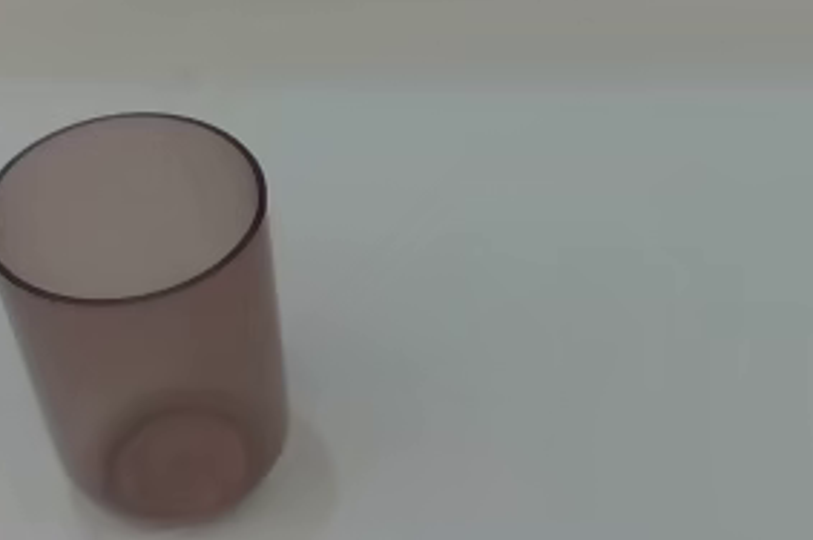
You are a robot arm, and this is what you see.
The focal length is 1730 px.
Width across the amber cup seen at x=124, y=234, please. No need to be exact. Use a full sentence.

The breadth of the amber cup seen at x=124, y=234 is about 6 cm.

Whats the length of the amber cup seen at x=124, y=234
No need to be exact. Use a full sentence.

Based on the photo, the length of the amber cup seen at x=124, y=234 is estimated at 10 cm.

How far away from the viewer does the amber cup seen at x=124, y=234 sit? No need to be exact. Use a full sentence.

The photo places the amber cup seen at x=124, y=234 at a depth of 45 cm.

